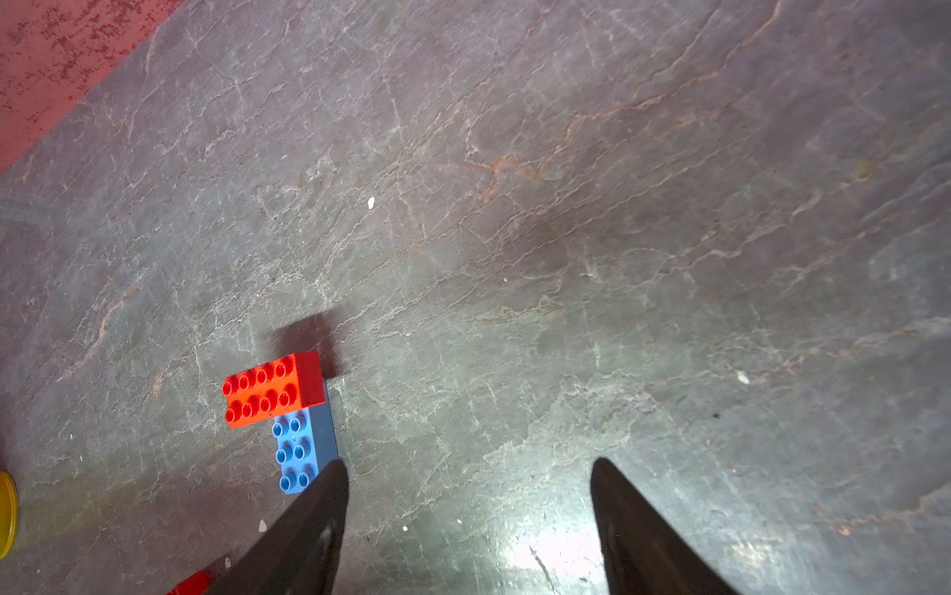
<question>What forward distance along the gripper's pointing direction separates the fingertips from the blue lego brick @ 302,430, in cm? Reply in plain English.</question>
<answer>In the pointing direction, the distance still to close between the jaws and the blue lego brick @ 302,430 is 9.5 cm.</answer>
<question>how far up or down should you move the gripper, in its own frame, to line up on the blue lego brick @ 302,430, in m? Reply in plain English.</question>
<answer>The up/down offset of the blue lego brick @ 302,430 from the tool axis, in gripper coordinates, is 0.087 m down.</answer>
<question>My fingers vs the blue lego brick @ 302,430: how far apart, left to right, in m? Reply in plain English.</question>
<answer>With respect to the gripper tips, the lateral displacement of the blue lego brick @ 302,430 is 0.112 m to the left.</answer>
